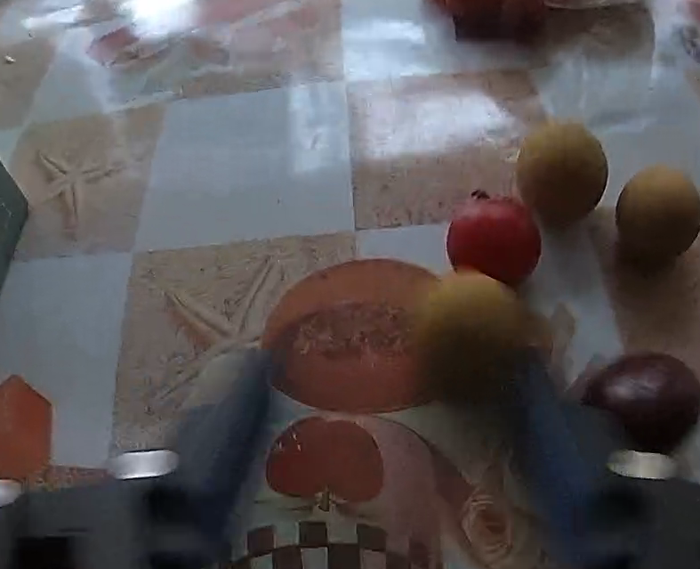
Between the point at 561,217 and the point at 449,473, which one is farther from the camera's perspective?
the point at 561,217

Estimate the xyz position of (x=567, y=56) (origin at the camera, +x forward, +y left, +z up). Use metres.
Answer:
(0.177, -0.079, 0.082)

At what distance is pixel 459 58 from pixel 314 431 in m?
0.135

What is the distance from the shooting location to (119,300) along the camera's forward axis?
14.4cm

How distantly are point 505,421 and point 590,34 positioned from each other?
0.154 metres

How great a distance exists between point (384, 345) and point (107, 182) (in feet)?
0.343

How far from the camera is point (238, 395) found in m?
0.102

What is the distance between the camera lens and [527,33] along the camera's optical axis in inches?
7.26

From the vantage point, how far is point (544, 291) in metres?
0.135

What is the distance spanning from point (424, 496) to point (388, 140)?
0.103 m

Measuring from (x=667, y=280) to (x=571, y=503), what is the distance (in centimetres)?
8.9

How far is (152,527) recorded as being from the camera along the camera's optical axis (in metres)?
0.072

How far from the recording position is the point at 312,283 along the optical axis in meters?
0.142

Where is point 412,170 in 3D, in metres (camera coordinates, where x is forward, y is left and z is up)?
(0.157, -0.018, 0.033)

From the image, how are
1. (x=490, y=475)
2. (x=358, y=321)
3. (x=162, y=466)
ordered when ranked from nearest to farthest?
1. (x=162, y=466)
2. (x=490, y=475)
3. (x=358, y=321)

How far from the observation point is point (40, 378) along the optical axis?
134mm

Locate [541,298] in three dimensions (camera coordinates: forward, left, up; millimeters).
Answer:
(134, -48, -4)

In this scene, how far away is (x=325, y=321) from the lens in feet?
0.448

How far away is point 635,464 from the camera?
0.073 metres

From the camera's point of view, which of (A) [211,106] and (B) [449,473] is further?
(A) [211,106]

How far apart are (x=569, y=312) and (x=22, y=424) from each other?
0.485 feet

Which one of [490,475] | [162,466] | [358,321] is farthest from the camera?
[358,321]

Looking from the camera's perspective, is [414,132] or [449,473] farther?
[414,132]
